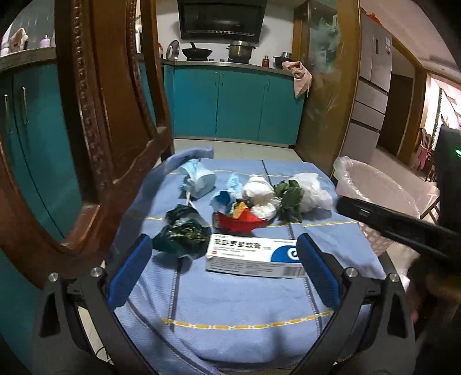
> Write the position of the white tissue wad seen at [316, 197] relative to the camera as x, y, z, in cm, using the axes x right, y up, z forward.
(15.3, -1.8, 26.3)
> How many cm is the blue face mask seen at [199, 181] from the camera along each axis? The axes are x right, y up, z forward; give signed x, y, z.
(-4.2, 0.8, 30.8)
